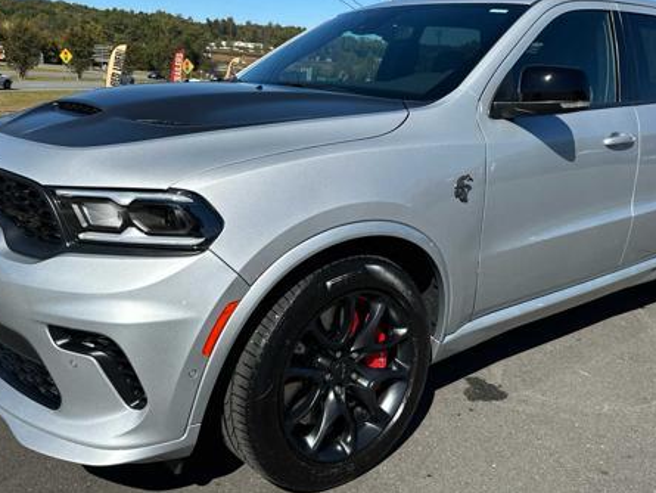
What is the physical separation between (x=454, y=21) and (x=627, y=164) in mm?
1108

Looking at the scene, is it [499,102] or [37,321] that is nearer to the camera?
[37,321]

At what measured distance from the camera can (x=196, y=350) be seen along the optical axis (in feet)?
6.63

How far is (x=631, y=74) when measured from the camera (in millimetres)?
3488

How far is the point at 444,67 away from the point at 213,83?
1109mm

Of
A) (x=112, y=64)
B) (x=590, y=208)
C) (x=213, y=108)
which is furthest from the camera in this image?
(x=112, y=64)

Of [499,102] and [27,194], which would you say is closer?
[27,194]

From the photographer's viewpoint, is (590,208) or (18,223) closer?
(18,223)

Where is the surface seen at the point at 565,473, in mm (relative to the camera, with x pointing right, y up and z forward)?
(946, -901, 2723)

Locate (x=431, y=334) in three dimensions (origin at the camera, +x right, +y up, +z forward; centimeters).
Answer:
(42, -35, 275)

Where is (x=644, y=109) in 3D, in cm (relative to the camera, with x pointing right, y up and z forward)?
(164, 71, 347)

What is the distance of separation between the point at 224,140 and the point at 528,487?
5.68 feet

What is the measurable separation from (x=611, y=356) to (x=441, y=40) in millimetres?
2002

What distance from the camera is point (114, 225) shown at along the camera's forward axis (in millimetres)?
2009

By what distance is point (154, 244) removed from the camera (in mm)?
1965

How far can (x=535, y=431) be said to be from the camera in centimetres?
302

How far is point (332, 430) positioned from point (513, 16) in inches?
76.3

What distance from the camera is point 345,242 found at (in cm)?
234

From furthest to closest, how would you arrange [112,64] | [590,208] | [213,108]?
[112,64], [590,208], [213,108]

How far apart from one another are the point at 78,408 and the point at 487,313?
5.52 ft

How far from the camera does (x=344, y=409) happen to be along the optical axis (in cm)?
253

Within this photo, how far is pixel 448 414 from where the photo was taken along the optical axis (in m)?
3.16

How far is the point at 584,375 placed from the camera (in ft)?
11.7
